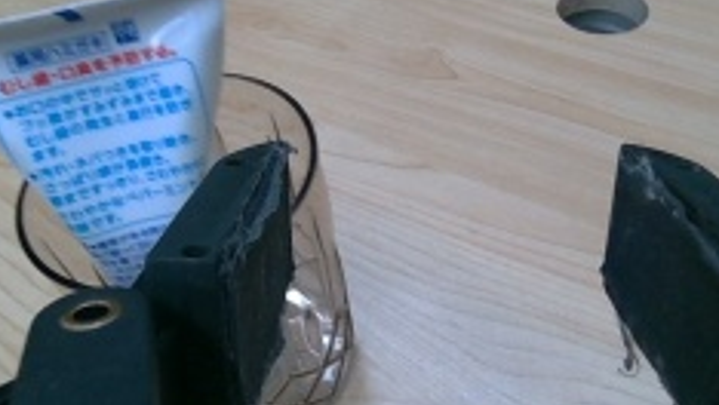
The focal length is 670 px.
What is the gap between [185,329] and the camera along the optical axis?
7.5cm

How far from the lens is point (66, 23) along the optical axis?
0.131 metres

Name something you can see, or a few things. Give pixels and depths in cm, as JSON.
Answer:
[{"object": "mug", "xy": [305, 323], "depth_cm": 19.1}, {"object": "tube", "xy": [112, 130], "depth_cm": 14.1}]

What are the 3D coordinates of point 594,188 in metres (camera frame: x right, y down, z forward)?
(0.100, -0.006, 0.279)

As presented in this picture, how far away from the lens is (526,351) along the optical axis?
0.236 metres

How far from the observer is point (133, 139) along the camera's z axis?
142 mm

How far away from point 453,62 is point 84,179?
24.0cm

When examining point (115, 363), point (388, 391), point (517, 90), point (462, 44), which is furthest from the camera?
point (462, 44)

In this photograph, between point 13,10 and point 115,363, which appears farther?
point 13,10

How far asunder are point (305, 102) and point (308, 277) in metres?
0.177

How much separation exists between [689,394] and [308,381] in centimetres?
14.7

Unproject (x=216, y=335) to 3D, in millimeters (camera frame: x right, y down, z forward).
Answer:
(-15, 15, 75)

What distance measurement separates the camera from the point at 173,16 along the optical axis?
0.133 metres

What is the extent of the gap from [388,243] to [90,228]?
0.147m

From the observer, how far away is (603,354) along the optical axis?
23.1 cm

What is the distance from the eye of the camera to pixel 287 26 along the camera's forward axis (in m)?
0.389

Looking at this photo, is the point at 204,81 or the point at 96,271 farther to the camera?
the point at 96,271

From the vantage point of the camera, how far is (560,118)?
30.9 cm
